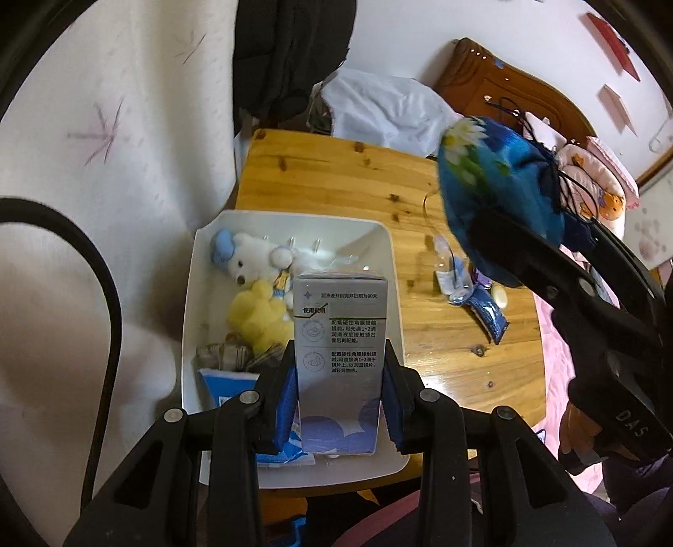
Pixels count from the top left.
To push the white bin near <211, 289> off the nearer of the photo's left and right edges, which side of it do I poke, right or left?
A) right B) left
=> A)
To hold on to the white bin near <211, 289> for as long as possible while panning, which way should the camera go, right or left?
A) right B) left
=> B)
